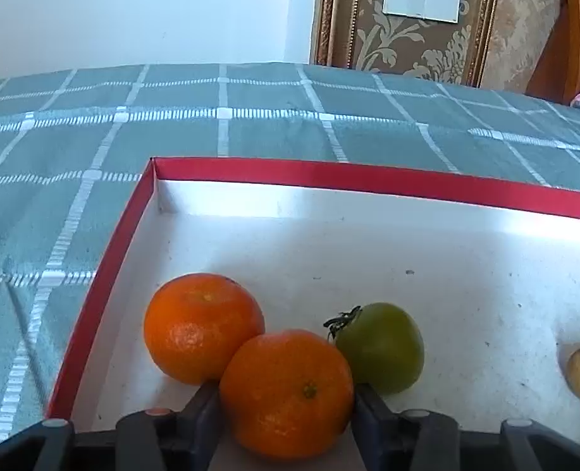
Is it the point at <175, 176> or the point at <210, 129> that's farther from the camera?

The point at <210, 129> is the farther one.

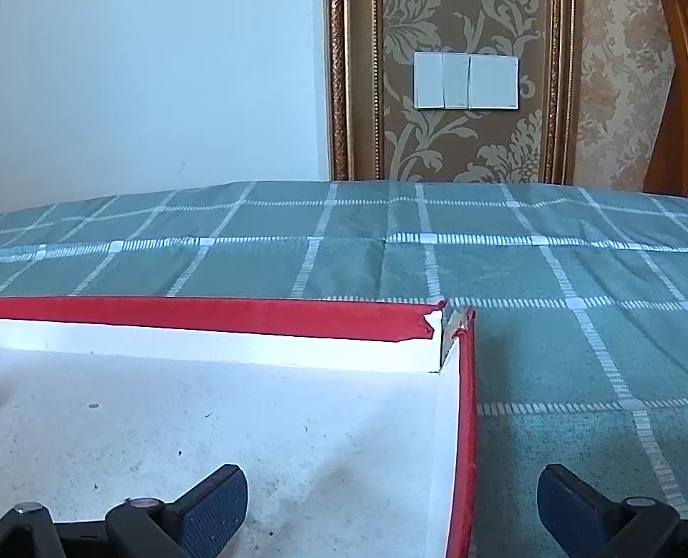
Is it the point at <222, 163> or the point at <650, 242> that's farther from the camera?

The point at <222, 163> is the farther one.

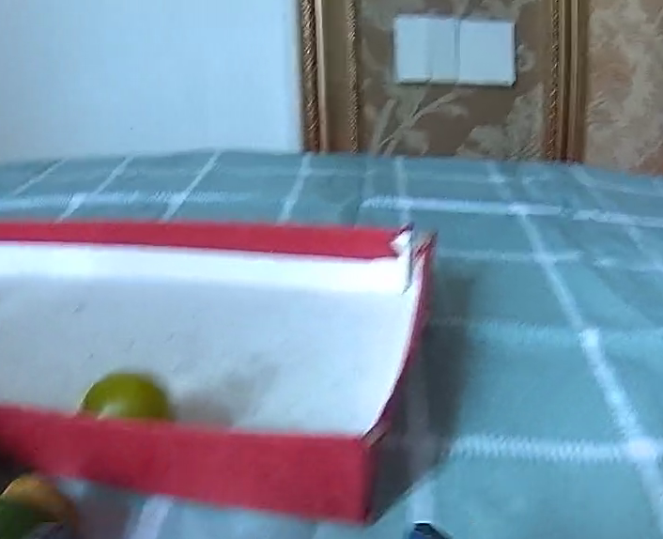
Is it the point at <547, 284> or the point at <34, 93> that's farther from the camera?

The point at <34, 93> is the farther one.

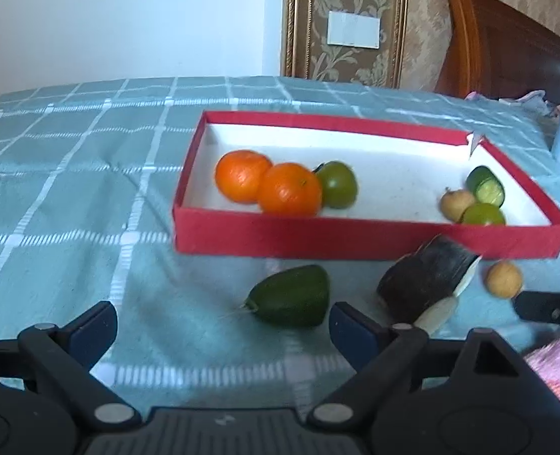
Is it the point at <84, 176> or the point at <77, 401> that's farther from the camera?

The point at <84, 176> is the farther one.

